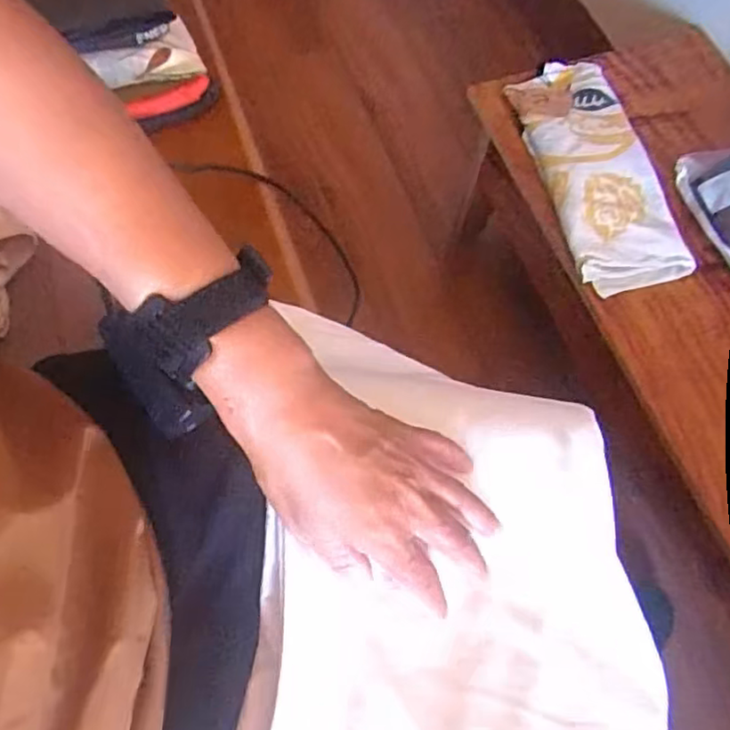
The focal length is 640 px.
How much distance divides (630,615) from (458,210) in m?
0.95

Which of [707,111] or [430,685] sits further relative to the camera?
[707,111]

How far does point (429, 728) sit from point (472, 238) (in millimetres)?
996

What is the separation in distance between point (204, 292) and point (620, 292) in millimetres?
673

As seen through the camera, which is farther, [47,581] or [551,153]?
[551,153]

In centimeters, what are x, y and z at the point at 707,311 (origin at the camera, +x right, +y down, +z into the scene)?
(44.2, -6.9, 82.4)

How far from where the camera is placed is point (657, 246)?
839mm

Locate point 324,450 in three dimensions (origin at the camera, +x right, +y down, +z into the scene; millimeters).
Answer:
(-20, 42, 309)

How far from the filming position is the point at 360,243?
1219 mm

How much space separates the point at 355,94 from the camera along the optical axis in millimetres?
1416

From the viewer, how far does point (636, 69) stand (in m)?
1.05

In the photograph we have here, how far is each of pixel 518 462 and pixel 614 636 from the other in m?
0.12

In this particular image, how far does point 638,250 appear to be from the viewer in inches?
32.82

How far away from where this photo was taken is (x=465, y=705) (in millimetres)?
349

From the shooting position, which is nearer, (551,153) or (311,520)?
(311,520)

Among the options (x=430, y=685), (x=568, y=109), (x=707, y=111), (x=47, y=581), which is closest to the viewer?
(x=47, y=581)

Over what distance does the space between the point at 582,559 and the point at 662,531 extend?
68.8 centimetres

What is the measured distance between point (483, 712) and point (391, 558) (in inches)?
4.30

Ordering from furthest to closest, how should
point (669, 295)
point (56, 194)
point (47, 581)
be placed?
point (669, 295), point (56, 194), point (47, 581)

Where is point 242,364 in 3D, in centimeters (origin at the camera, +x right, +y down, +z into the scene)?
(-5.5, 0.0, 28.9)

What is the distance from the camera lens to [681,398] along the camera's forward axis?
774 mm

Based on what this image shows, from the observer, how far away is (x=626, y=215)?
84.6 cm

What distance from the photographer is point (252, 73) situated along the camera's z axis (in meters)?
1.45
